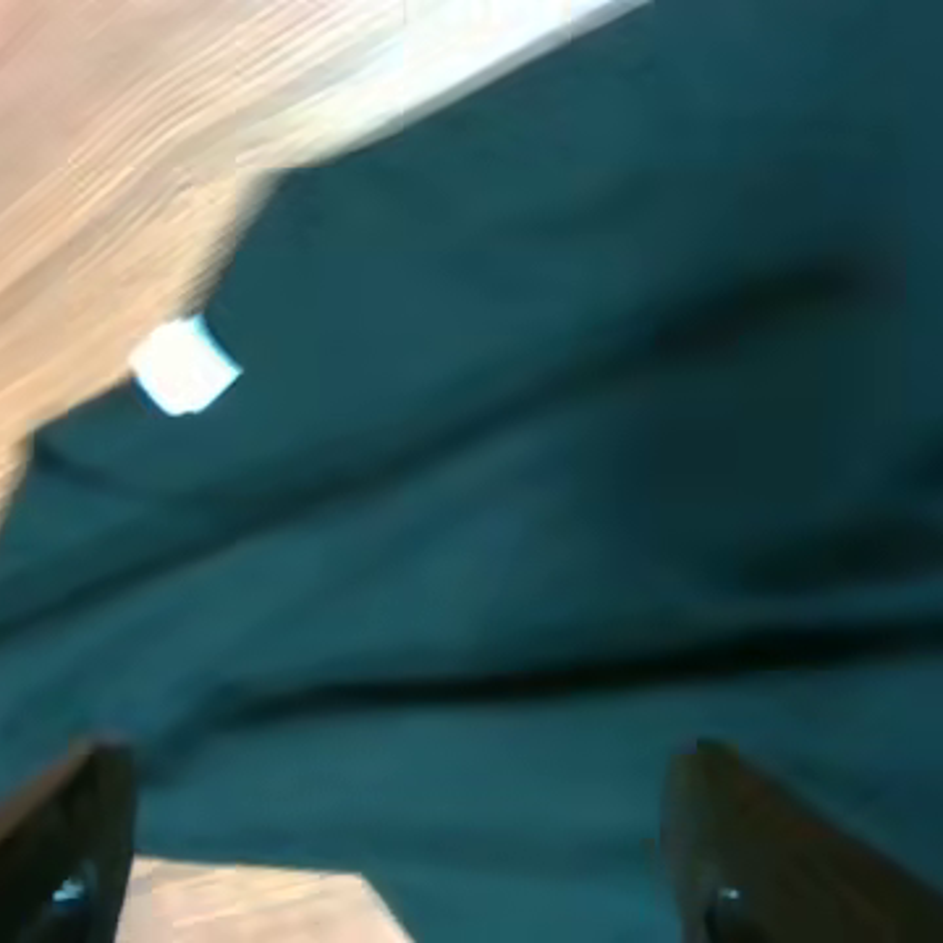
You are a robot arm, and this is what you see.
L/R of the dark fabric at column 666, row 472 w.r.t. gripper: Right
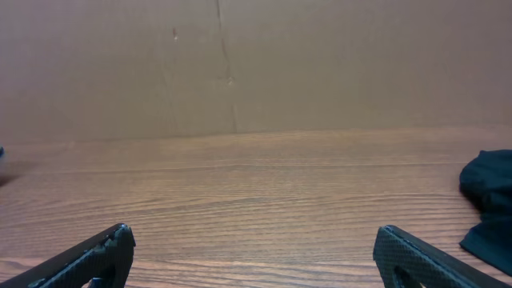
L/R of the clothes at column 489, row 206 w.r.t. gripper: Right
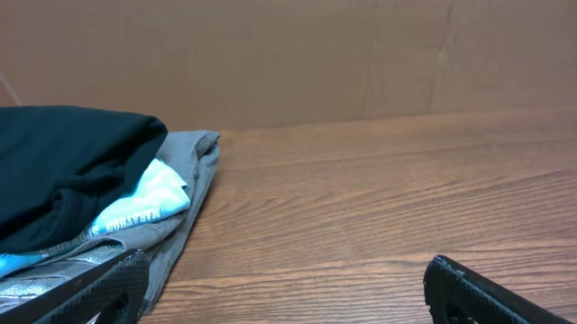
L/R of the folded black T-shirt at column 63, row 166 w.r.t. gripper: Left
